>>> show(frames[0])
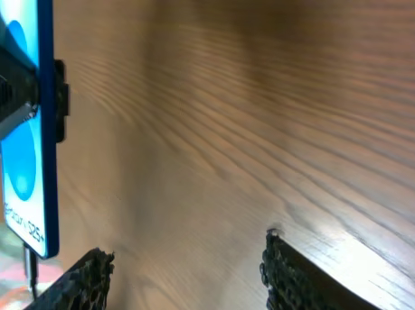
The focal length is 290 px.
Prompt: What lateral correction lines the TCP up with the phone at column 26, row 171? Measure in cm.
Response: 8.6 left

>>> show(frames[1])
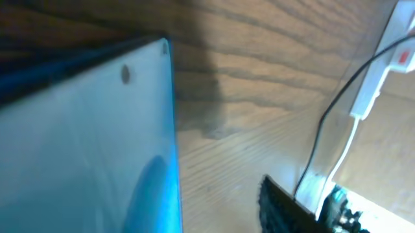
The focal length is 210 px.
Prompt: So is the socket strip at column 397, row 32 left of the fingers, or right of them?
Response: right

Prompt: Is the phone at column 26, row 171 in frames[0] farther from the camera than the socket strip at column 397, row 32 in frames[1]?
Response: no

